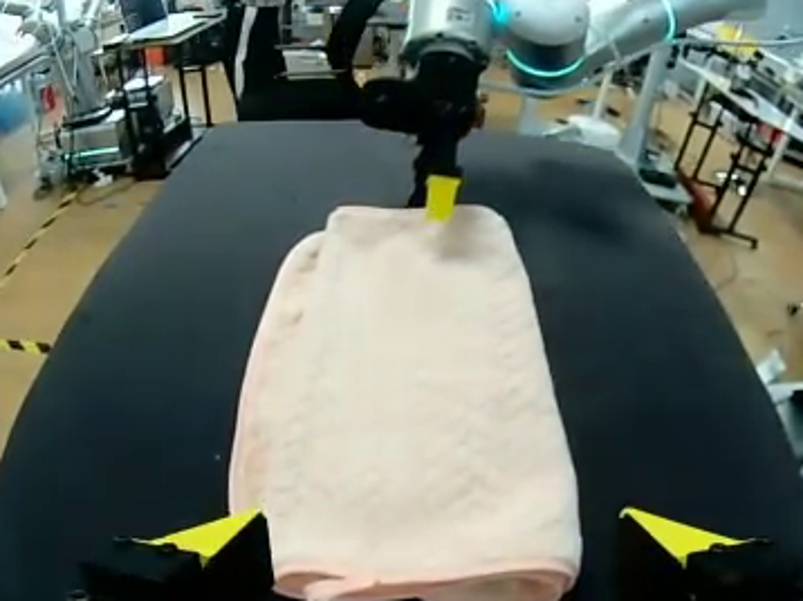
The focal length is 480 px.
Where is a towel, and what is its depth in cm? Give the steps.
Location: (407, 389)
Edges: (232, 457), (551, 380)
Span in the image = √((551 - 232)² + (457 - 380)²) = 328 px
Actual span ≈ 21.5 cm
Depth = focal length × actual span / span in the image = 480 × 21.5 / 328 = 31.5 cm
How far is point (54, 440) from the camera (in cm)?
26.8
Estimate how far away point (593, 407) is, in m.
0.351
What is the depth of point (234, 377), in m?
0.334
